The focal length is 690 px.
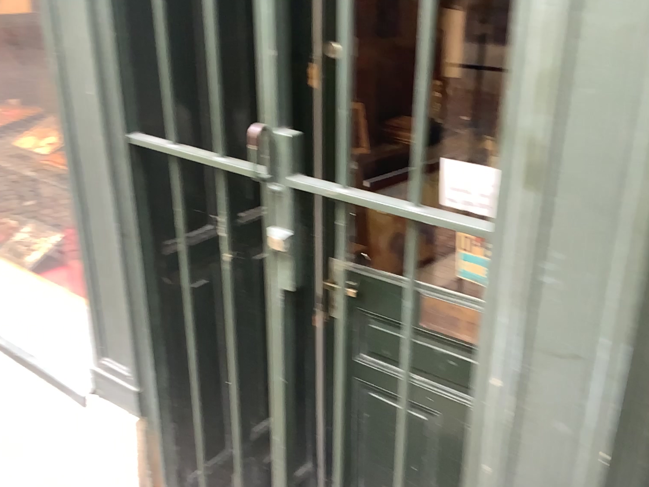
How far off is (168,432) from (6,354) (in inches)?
21.7

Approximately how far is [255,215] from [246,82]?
717mm

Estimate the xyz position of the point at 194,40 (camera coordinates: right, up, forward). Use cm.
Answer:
(-25, 39, 134)

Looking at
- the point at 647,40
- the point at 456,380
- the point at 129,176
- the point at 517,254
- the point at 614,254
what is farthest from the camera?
the point at 456,380

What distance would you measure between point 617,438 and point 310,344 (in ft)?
4.29

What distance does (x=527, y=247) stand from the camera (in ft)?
2.93

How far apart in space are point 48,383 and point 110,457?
0.27 m

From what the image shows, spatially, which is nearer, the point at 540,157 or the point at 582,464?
the point at 540,157

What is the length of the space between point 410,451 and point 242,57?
139cm

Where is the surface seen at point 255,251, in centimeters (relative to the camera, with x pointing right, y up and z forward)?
(-19, -2, 191)

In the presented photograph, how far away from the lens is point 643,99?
0.76 metres

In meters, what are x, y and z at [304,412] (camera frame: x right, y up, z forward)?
(-0.07, -0.57, 2.30)

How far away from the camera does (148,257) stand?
62.6 inches

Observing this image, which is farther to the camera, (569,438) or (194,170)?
(194,170)

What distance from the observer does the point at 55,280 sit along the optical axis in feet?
7.97

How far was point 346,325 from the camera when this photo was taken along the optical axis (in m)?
2.10

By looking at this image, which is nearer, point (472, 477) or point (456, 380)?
point (472, 477)

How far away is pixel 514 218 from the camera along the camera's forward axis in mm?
883

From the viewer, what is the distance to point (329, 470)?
2372mm

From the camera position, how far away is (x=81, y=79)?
141cm

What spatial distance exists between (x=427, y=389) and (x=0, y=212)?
2.01 m

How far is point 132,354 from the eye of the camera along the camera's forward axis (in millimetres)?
1623

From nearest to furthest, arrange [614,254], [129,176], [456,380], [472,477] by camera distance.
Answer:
[614,254], [472,477], [129,176], [456,380]
